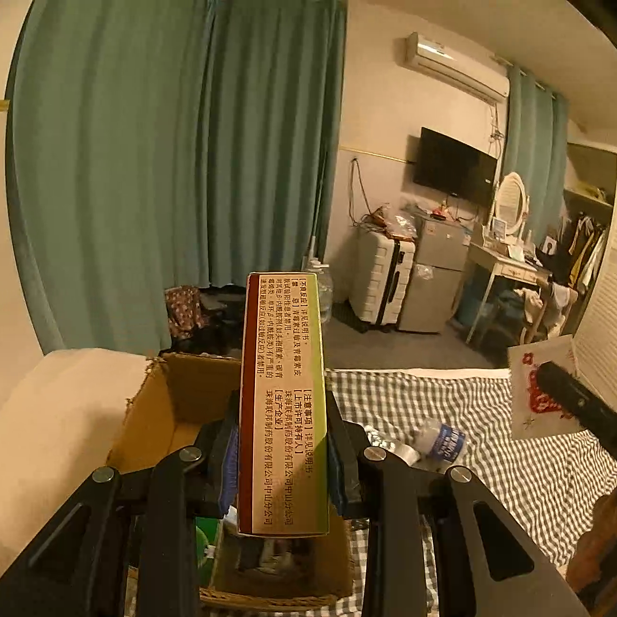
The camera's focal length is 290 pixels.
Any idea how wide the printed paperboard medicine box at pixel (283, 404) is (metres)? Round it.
0.03
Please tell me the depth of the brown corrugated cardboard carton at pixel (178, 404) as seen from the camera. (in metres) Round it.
0.39
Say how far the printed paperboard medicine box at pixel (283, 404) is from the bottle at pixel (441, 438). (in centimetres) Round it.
40
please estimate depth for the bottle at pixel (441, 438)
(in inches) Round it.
15
